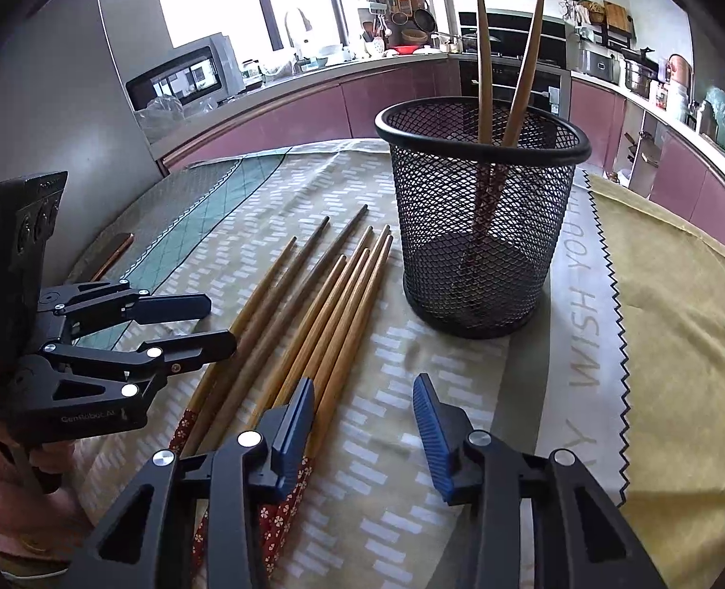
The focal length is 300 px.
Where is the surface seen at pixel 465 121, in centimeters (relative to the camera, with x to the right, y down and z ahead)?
(5.3, -9.1, 12.7)

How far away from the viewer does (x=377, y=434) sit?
0.381 feet

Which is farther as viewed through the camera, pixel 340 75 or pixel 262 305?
pixel 340 75

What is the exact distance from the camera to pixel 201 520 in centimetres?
8.9

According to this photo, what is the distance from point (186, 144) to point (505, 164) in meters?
0.73

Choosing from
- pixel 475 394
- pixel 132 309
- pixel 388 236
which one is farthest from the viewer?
pixel 388 236

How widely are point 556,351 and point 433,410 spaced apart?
0.08m

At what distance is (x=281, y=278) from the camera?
0.635ft

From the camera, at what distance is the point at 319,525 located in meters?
0.09

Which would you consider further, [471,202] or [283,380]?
[283,380]

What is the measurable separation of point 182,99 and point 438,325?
92.9cm

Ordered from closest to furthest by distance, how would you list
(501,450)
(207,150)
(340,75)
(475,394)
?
(501,450)
(475,394)
(207,150)
(340,75)

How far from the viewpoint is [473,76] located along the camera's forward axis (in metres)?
1.59

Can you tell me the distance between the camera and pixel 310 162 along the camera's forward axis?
311 millimetres

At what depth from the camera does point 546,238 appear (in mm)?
99

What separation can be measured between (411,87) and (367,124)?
536 millimetres

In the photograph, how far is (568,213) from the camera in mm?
192

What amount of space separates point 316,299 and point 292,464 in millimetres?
108

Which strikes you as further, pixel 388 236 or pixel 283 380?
pixel 388 236

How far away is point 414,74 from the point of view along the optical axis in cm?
131.8

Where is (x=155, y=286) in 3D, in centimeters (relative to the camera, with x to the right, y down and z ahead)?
(-19.1, -1.0, 22.3)

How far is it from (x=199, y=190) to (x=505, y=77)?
216.8cm

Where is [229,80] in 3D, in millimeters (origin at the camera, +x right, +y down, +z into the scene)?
(-407, -673, 667)
